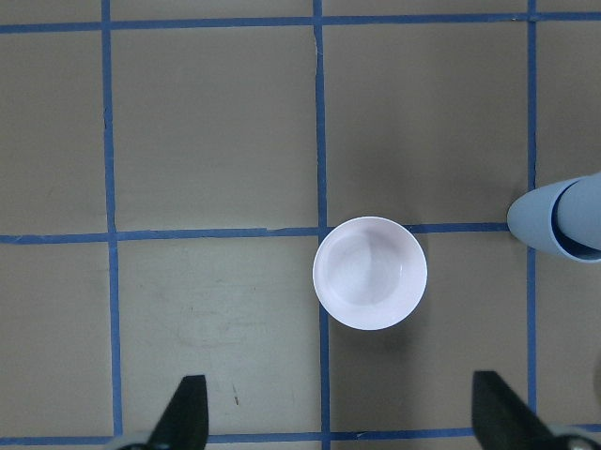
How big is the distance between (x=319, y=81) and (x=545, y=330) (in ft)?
1.270

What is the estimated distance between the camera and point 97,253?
0.498 m

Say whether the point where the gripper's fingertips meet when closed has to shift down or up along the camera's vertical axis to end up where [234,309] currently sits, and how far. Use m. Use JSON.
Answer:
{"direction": "down", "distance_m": 0.038}

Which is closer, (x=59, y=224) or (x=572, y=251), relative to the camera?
(x=572, y=251)

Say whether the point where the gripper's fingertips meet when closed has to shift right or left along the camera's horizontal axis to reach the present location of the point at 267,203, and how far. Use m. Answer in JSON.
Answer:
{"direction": "left", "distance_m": 0.053}

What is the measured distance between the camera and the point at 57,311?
49.9 centimetres

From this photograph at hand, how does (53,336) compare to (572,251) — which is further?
(53,336)

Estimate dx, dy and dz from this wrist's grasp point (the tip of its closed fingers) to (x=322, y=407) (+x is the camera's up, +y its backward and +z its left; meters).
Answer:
(-0.151, -0.343, -0.010)

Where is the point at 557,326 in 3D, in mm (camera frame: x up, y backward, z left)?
(-116, -503, -294)

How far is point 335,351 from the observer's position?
0.501m

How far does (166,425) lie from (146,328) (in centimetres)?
41.6

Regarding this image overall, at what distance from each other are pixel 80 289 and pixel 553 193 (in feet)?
1.667

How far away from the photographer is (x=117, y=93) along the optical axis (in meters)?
0.494

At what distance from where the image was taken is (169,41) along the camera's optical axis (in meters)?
0.492

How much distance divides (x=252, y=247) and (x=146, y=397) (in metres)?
0.212

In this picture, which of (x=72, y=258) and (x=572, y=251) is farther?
(x=72, y=258)

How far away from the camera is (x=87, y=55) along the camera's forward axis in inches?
19.37

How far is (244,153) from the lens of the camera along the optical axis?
496 millimetres

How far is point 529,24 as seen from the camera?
1.618 feet

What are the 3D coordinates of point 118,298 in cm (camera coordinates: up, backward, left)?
(-8.2, -49.9, 21.1)

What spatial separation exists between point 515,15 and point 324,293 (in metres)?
0.383

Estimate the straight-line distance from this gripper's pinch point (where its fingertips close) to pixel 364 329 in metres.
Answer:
0.308

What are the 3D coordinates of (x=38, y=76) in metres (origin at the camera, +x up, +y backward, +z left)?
(0.171, -0.492, 0.301)

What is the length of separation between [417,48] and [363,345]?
34.5 centimetres

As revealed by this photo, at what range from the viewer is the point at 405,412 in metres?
0.503
